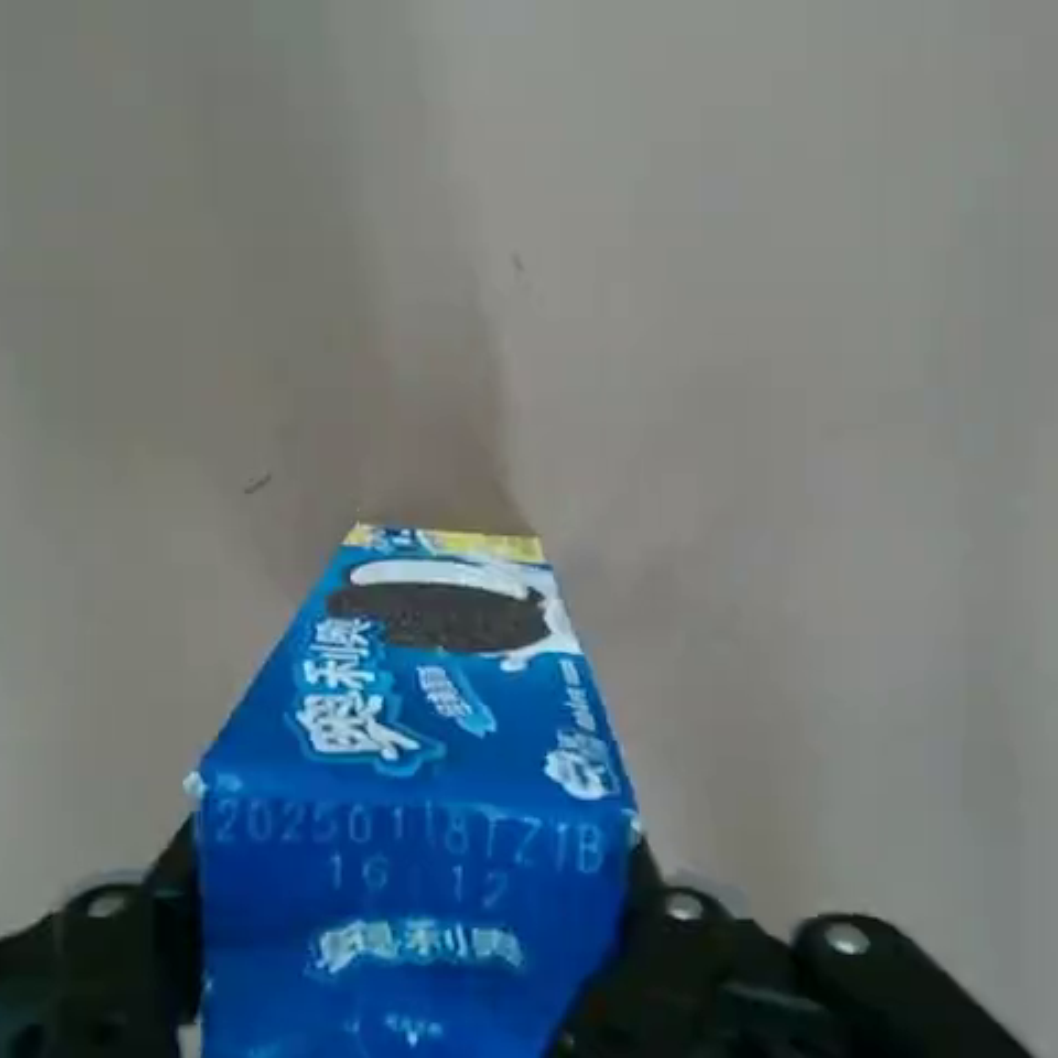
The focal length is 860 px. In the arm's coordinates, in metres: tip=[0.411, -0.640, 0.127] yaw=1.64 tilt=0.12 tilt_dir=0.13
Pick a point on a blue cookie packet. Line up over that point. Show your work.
Blue cookie packet: at (424, 752)
Where the gripper would land: (423, 818)
Error right in the image ~ 0.003 m
Error up in the image ~ 0.029 m
Image right, in the arm's axes = (cos(yaw), sin(yaw)) = (cos(1.64), sin(1.64)) = (-0.069, 0.998)
Image up, in the arm's axes = (-sin(yaw), cos(yaw)) = (-0.998, -0.069)
Move = error right * image right + error up * image up = 0.003 * (-0.069, 0.998) + 0.029 * (-0.998, -0.069) = (-0.029, 0.001) m
New position = tip + move = (0.411, -0.640) + (-0.029, 0.001) = (0.382, -0.639) m
Distance to move = sqrt((-0.029)**2 + 0.001**2) = 0.029 m
Lined up already (within 0.02 m)? 0.029 >= 0.02, so no
